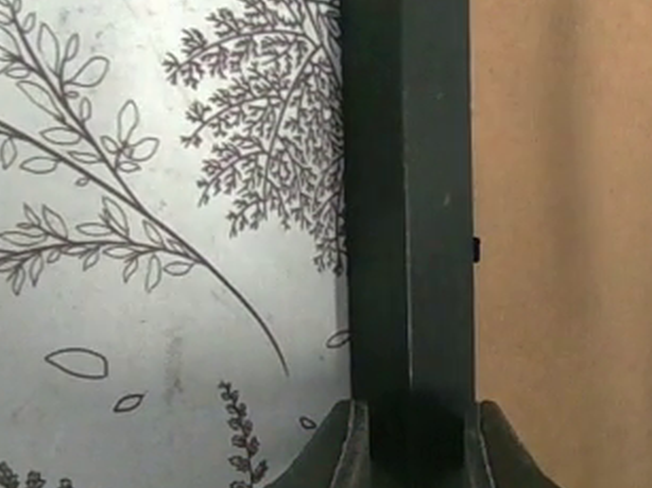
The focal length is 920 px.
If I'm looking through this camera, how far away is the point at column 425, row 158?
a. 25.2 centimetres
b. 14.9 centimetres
b
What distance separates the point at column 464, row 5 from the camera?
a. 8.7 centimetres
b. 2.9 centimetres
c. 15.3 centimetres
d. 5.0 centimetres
c
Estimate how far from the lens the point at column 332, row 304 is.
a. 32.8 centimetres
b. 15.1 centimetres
b
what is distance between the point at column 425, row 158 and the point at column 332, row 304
2.8 centimetres
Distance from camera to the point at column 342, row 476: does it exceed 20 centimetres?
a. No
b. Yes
a
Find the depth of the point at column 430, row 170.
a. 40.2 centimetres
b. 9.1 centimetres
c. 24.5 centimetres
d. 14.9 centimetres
d
